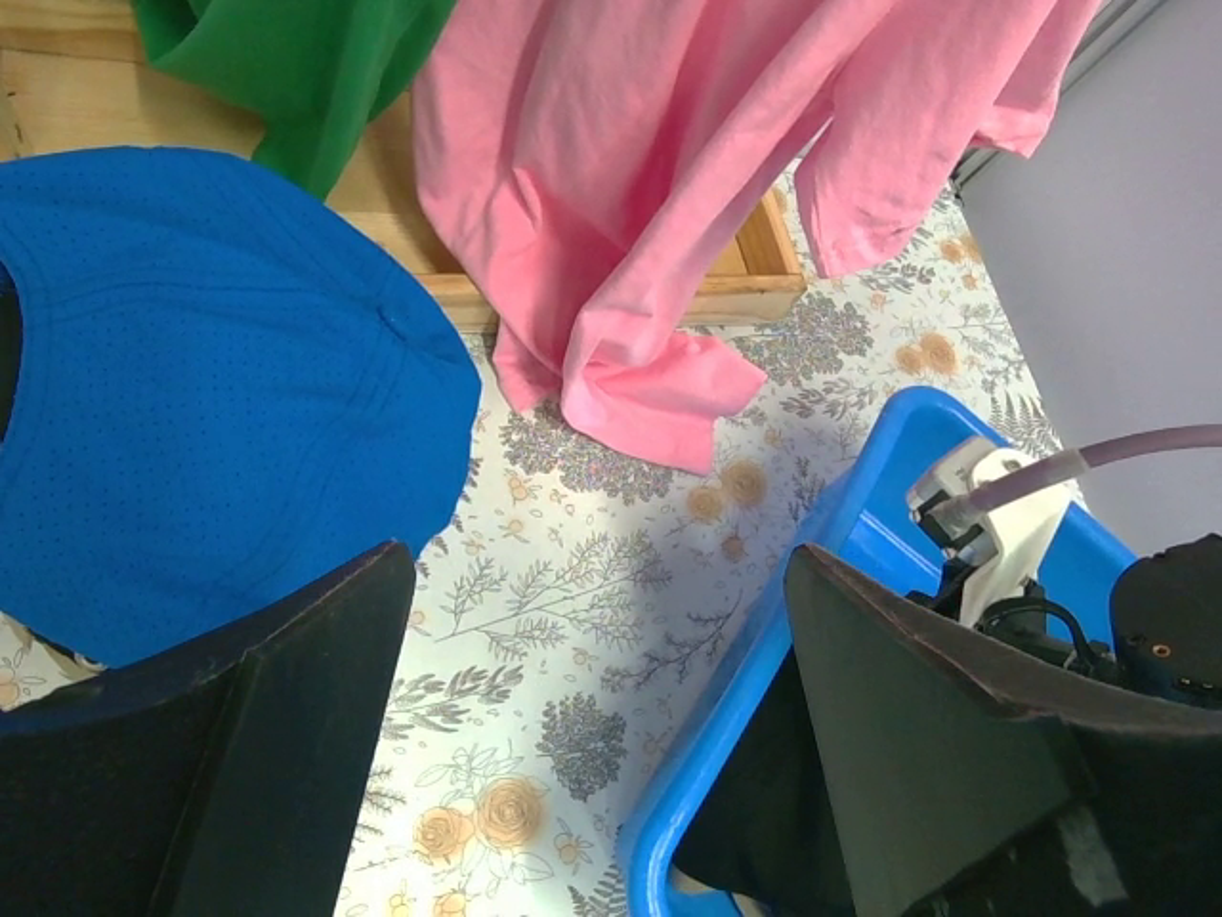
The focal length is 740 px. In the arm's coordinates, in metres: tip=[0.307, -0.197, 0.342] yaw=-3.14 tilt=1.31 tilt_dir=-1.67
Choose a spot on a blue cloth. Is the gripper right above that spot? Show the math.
Blue cloth: pixel (243, 409)
Spot straight below the gripper: (401, 711)
Error right in the image ≈ -0.082 m
Error up in the image ≈ 0.064 m
Image right, in the arm's axes = (cos(yaw), sin(yaw)) = (cos(-3.14), sin(-3.14)) = (-1.000, -0.002)
Image up, in the arm's axes = (-sin(yaw), cos(yaw)) = (0.002, -1.000)
Move = error right × image right + error up × image up = -0.082 × (-1.000, -0.002) + 0.064 × (0.002, -1.000) = (0.082, -0.064) m
Goal = tip + move = (0.307, -0.197) + (0.082, -0.064) = (0.389, -0.261) m
Length of the move = √(0.082² + (-0.064)²) = 0.104 m
Lined up (within 0.02 m)? 0.104 ≥ 0.02, so no
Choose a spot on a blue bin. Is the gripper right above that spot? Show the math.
Blue bin: pixel (905, 440)
Spot straight below the gripper: (401, 711)
Error right in the image ≈ 0.317 m
Error up in the image ≈ 0.188 m
Image right, in the arm's axes = (cos(yaw), sin(yaw)) = (cos(-3.14), sin(-3.14)) = (-1.000, -0.002)
Image up, in the arm's axes = (-sin(yaw), cos(yaw)) = (0.002, -1.000)
Move = error right × image right + error up × image up = 0.317 × (-1.000, -0.002) + 0.188 × (0.002, -1.000) = (-0.317, -0.189) m
Goal = tip + move = (0.307, -0.197) + (-0.317, -0.189) = (-0.010, -0.386) m
Length of the move = √((-0.317)² + (-0.189)²) = 0.369 m
Lined up (within 0.02 m)? 0.369 ≥ 0.02, so no
